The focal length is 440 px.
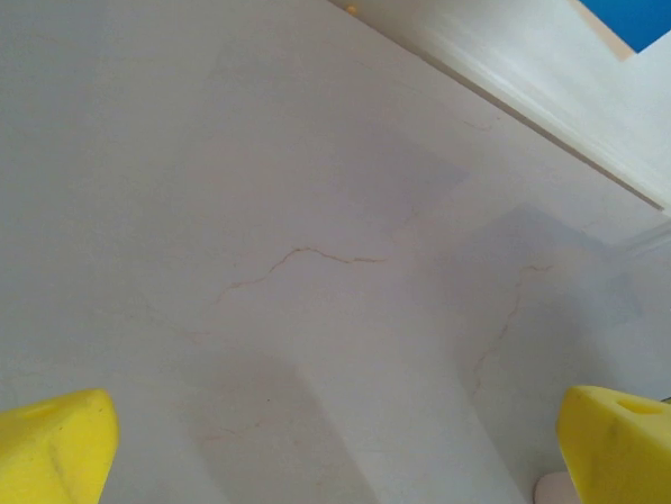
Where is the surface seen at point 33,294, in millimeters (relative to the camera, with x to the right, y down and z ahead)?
(-128, 18, 183)

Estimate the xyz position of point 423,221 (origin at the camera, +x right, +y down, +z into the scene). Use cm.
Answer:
(7.0, -2.5, 35.6)

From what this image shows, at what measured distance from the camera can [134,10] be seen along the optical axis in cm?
28.5

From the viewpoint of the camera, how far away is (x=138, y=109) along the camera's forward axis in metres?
0.253

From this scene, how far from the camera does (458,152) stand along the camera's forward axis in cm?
43.7

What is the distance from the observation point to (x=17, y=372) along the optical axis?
0.555ft

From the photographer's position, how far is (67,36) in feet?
0.813

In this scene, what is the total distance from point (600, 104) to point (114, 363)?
628mm

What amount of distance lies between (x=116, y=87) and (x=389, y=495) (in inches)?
10.75

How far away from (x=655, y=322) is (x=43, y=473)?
2.027ft

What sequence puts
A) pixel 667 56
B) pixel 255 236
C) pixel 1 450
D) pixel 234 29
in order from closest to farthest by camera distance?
pixel 1 450
pixel 255 236
pixel 234 29
pixel 667 56

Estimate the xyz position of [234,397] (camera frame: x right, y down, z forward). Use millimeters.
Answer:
(-49, 70, 211)

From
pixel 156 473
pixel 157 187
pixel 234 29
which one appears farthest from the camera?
pixel 234 29

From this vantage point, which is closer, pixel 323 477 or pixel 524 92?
pixel 323 477

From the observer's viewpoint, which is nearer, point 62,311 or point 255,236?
point 62,311

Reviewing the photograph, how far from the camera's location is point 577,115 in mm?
585

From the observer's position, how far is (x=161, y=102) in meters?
0.264

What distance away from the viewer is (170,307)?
0.700 feet

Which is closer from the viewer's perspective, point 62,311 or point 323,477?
point 62,311

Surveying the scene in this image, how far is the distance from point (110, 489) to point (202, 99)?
0.223 meters

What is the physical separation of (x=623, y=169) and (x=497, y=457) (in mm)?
568

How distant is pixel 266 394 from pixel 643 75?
0.588 metres

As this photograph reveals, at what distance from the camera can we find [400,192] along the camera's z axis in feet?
1.171
